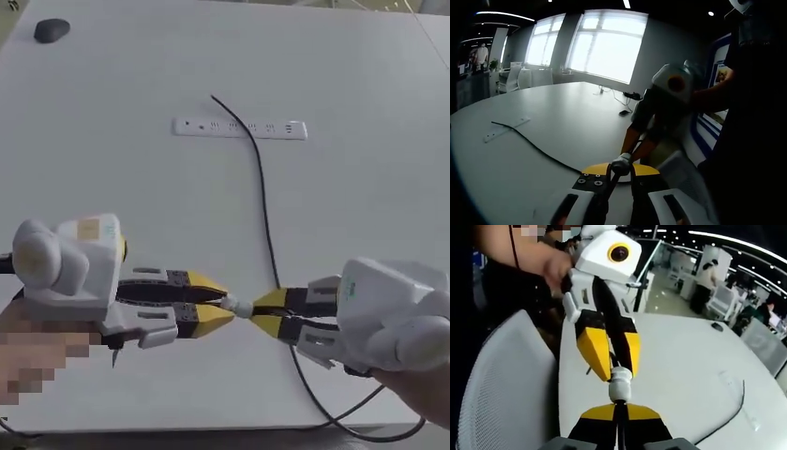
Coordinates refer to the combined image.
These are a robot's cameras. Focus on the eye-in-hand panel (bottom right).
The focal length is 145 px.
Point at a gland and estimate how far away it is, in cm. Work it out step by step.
Position in the image: (619, 383)
Opposite edges: (609, 384), (630, 385)
Span in pixels = √((630 - 609)² + (385 - 384)²) = 21 px
Actual span ≈ 1.8 cm
Distance = focal length × actual span / span in pixels = 145 × 1.8 / 21 = 12.4 cm
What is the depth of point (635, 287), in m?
0.675
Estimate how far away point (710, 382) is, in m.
0.420
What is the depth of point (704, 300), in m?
2.942
